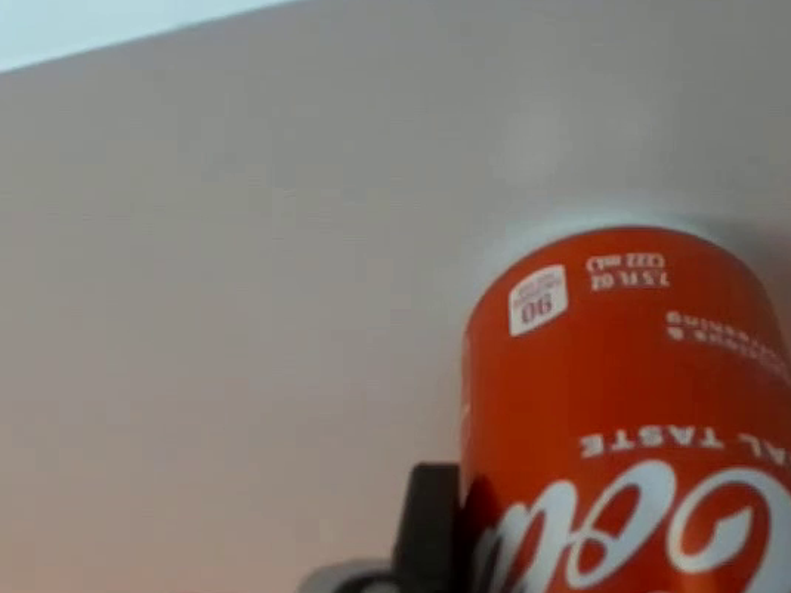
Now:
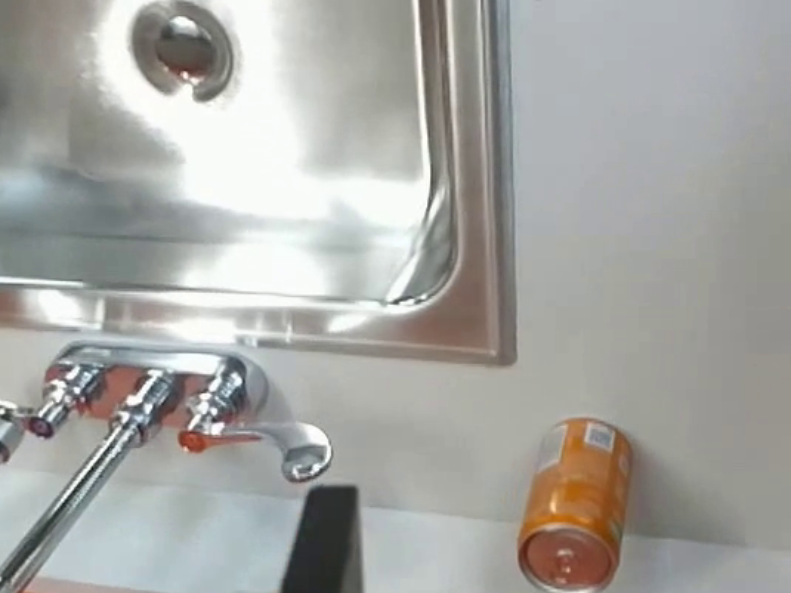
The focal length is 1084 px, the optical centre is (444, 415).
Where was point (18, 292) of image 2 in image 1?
out of view
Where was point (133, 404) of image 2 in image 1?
out of view
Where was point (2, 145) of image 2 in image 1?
out of view
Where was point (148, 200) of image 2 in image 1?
out of view
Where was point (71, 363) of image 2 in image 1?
out of view
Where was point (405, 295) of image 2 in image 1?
out of view
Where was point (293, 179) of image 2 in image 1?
out of view
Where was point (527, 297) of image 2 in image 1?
out of view
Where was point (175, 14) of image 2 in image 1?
out of view
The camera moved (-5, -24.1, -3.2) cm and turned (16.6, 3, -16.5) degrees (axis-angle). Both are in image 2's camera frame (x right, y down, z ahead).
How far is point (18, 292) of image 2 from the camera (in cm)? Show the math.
In image 1: out of view, so can't triangulate
Depth: about 72.0 cm
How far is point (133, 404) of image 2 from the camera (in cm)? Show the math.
In image 1: out of view, so can't triangulate
Depth: about 69.1 cm
